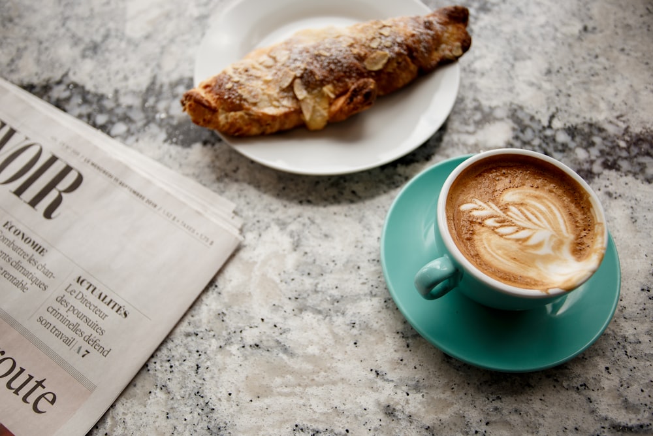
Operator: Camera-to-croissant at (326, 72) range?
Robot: I'd say 40.8 centimetres.
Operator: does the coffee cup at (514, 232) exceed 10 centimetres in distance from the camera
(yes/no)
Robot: Yes.
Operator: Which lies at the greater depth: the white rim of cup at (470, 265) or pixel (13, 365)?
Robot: Pixel (13, 365), by depth.
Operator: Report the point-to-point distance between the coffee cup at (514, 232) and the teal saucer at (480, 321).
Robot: Just about 5.8 centimetres.
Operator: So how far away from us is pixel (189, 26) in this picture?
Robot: Looks like 48.5 centimetres.
